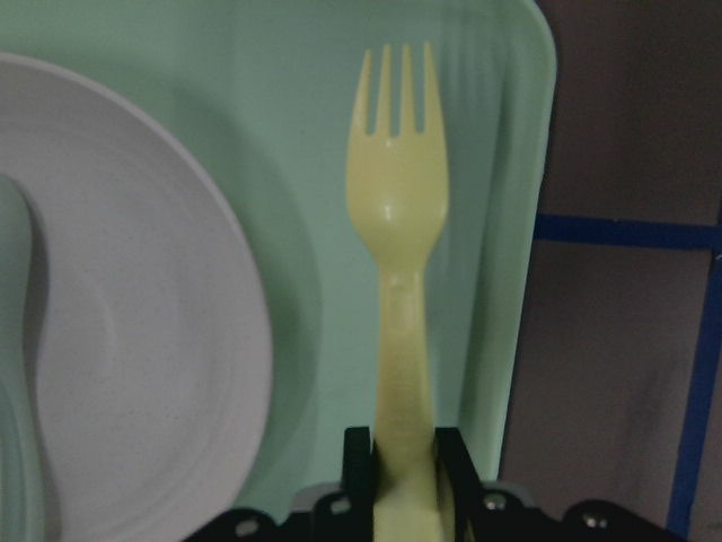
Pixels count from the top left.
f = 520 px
<question>How far off is the point at 231,227 from whoever took this picture?</question>
<answer>7.0 inches or so.</answer>
<question>depth of the point at 320,379</question>
<answer>8.1 inches or so.</answer>
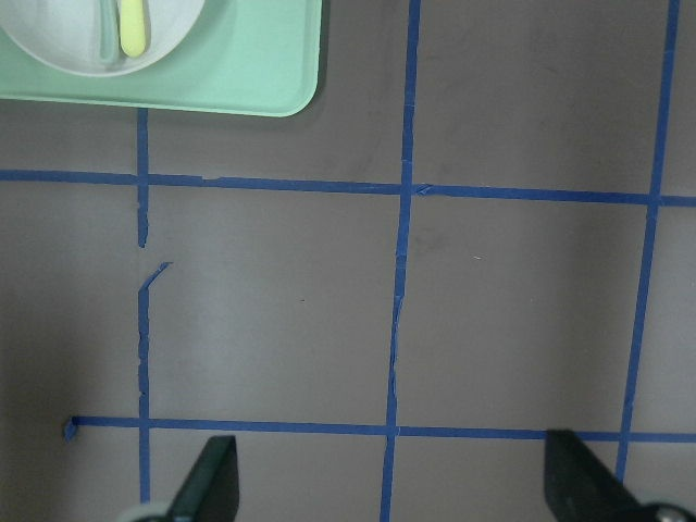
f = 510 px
<question>How far off is the point at 123,124 from whoever took this picture?</question>
<answer>18.3 inches or so.</answer>
<question>depth of the point at 94,278</question>
<answer>19.0 inches or so.</answer>
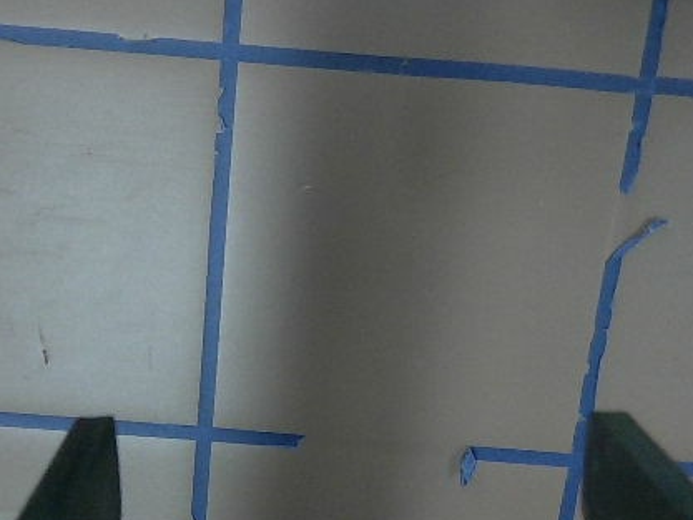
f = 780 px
<question>How far off is the point at 589,58 from whoever took this picture?</question>
<answer>17.8 inches or so.</answer>
<question>depth of the point at 559,447</question>
<answer>20.2 inches or so.</answer>
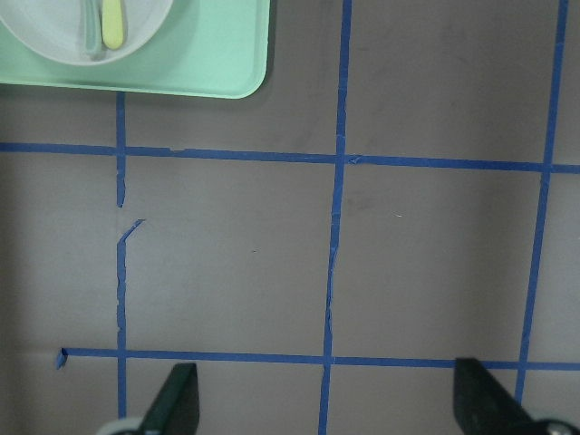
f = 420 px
<question>How far off is the point at 435,408 from whoever took this picture?</question>
<answer>20.5 inches or so.</answer>
<question>depth of the point at 504,255</question>
<answer>19.5 inches or so.</answer>
